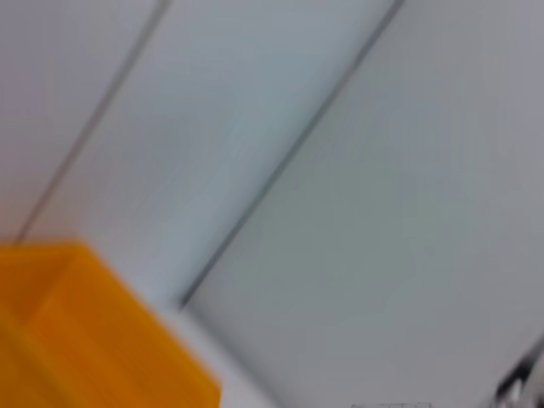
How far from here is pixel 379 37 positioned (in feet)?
2.75

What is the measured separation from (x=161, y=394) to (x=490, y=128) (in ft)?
1.91

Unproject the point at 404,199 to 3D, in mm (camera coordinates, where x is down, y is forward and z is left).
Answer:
(-11, 810, -215)

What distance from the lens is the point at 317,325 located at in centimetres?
85.7

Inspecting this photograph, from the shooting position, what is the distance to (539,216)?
73.5 centimetres

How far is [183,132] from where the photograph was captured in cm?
60.5

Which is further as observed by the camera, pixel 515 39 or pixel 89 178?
pixel 515 39

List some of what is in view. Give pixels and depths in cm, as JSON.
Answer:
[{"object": "can", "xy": [86, 339], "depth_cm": 56.7}]

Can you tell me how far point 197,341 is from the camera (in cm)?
91.0

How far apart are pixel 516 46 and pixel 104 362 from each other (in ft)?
2.29

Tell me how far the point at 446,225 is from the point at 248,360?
0.40m

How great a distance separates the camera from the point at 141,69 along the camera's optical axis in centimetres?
48.8

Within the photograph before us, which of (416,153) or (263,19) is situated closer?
(263,19)

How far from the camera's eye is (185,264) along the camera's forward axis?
2.820 ft

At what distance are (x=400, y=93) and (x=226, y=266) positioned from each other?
41.8 cm

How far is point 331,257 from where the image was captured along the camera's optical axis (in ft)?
2.80

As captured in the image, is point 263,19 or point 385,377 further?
point 385,377

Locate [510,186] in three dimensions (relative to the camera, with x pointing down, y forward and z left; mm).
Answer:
(-28, 752, -351)
